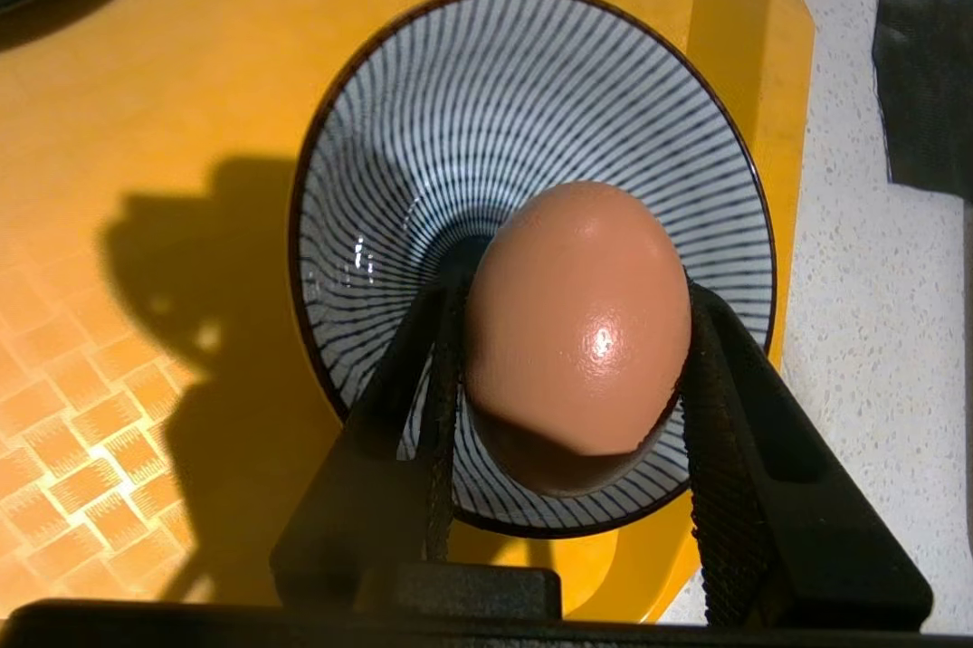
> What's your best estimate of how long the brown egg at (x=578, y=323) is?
6.0 centimeters.
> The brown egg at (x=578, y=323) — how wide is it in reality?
4.2 centimeters.
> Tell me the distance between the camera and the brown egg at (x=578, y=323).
10.1 centimeters.
